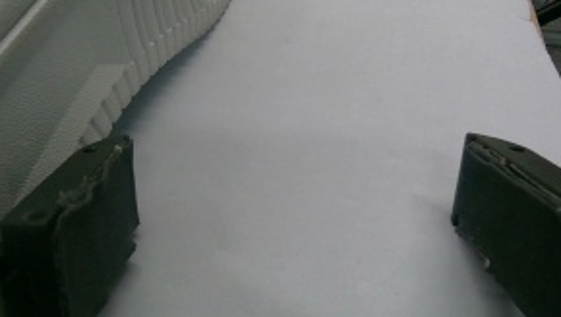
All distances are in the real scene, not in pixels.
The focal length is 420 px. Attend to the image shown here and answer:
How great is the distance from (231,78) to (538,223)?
0.326ft

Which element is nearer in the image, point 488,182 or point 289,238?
point 488,182

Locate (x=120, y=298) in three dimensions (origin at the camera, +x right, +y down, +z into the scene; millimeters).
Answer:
(-36, 32, 96)

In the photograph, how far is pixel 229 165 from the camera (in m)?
0.119

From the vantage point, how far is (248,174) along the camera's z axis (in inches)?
4.60

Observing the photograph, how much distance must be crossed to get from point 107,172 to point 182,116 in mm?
60

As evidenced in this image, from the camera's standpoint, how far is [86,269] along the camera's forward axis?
0.066 meters

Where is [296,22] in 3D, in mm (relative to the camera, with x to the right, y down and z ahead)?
(6, -53, 162)

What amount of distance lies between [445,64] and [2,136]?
133 mm

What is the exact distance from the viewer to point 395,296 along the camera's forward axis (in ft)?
0.318

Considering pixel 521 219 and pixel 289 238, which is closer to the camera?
pixel 521 219

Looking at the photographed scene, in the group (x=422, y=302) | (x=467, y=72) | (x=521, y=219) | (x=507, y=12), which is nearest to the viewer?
(x=521, y=219)

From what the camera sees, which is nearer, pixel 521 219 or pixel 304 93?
pixel 521 219

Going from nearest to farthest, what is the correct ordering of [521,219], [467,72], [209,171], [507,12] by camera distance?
1. [521,219]
2. [209,171]
3. [467,72]
4. [507,12]

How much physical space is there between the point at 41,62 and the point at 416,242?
92 millimetres

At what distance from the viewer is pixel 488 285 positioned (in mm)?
95

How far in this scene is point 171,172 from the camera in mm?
117

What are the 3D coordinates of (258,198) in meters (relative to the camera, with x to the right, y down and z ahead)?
(-0.006, 0.010, 0.113)

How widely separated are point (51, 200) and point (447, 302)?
8.3 centimetres

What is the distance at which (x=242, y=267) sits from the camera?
3.95 inches

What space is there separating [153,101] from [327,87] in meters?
0.057

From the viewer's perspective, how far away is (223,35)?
0.157 m

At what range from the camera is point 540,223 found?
71 mm
